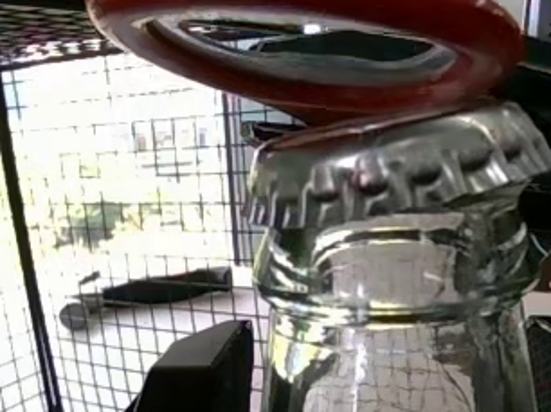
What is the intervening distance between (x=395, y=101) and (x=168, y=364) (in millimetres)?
40

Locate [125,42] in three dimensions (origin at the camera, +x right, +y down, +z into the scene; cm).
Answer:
(-1.4, -1.5, 7.1)

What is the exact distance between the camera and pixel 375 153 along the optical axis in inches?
2.83

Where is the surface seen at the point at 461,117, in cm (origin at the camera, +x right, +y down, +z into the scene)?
(1.9, -0.9, 7.2)

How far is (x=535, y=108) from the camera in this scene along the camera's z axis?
5.83 inches

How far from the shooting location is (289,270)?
78mm

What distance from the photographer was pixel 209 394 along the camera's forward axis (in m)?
0.077

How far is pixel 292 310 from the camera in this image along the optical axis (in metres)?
0.079

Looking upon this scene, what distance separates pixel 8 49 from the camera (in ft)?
1.074

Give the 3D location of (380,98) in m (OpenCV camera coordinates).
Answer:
(0.011, -0.011, 0.072)

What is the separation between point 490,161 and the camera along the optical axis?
0.071 metres

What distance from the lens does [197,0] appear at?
6.0 cm

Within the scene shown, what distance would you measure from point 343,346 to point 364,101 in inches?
1.02

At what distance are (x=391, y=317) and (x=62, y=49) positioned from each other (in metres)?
0.284

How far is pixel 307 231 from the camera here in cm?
7.6
